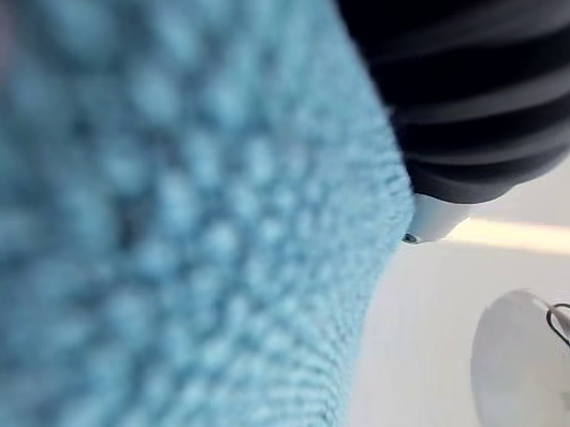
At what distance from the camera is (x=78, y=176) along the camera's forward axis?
0.108ft

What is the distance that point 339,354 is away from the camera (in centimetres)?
6.2

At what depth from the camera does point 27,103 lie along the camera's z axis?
0.031 meters

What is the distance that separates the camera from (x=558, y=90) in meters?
0.051

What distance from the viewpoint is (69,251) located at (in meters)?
0.033

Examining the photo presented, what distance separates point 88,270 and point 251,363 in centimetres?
2.3

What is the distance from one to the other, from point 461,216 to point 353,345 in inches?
2.53

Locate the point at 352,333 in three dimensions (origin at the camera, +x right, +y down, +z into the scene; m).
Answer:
(0.014, 0.025, 0.068)

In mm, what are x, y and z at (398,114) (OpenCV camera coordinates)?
(22, -19, 63)

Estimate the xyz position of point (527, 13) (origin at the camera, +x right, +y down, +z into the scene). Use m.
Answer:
(0.033, -0.027, 0.043)

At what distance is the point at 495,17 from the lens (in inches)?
1.76

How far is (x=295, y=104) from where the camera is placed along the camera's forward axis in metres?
0.040

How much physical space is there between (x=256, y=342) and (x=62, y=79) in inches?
1.44

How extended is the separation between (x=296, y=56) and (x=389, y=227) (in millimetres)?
42

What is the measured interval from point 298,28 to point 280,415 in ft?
0.177

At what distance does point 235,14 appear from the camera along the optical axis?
34mm

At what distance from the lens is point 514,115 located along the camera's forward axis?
57 millimetres
